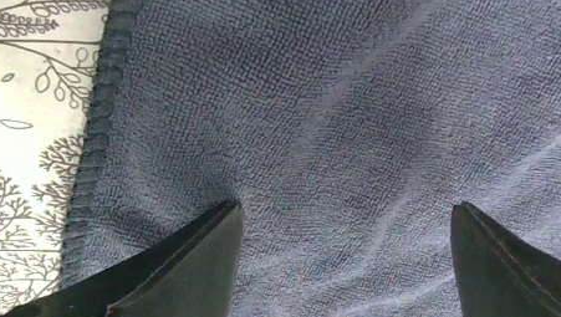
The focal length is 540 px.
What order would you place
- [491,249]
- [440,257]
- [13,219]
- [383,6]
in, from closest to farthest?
[491,249] < [383,6] < [13,219] < [440,257]

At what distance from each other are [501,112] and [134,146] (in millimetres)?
99

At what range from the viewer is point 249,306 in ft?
0.587

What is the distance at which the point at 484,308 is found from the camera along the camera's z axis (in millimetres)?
108

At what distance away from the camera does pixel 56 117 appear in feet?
0.432

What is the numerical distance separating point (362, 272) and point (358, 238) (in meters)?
0.016

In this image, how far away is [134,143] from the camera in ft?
0.450

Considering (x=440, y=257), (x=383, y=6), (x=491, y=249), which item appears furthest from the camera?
(x=440, y=257)

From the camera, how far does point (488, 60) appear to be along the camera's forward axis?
0.449ft

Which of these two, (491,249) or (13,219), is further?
(13,219)

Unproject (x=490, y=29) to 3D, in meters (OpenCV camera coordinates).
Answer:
(0.055, -0.034, 0.132)

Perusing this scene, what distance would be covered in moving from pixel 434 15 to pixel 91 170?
9.4cm

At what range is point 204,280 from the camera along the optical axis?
117 millimetres

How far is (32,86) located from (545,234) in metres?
0.161

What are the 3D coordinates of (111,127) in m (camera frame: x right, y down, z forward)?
(-0.040, -0.008, 0.134)

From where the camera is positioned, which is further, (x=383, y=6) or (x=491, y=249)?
(x=383, y=6)

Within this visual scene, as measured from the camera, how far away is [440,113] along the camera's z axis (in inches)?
5.71

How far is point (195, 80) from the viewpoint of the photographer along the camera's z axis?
0.422ft

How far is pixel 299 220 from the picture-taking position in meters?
0.161

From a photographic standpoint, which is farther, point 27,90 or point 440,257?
point 440,257

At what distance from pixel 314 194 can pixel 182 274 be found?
61mm

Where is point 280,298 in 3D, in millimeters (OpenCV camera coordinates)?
(1, 46, 179)
